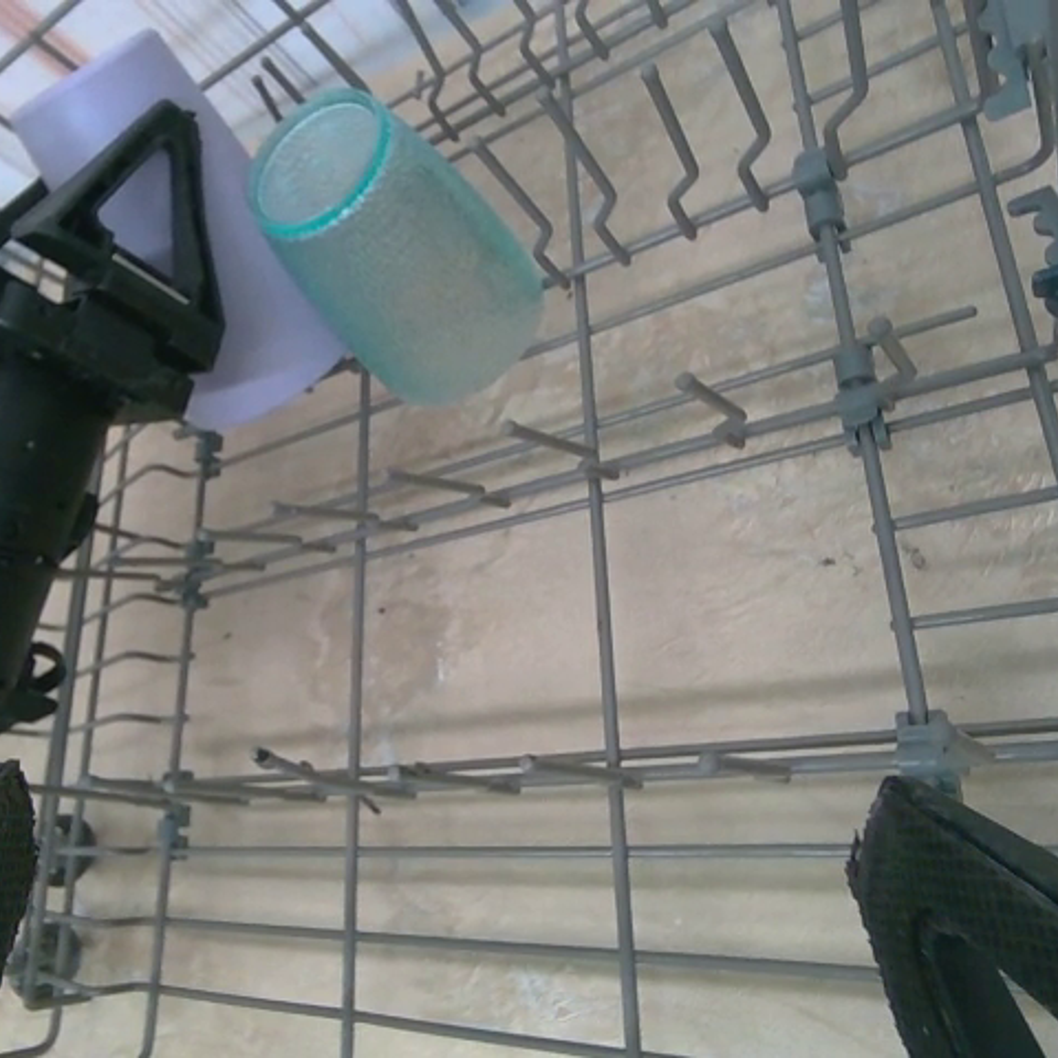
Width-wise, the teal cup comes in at 6.6 centimetres.
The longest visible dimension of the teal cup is 11.3 centimetres.
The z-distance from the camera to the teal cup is 27.3 centimetres.
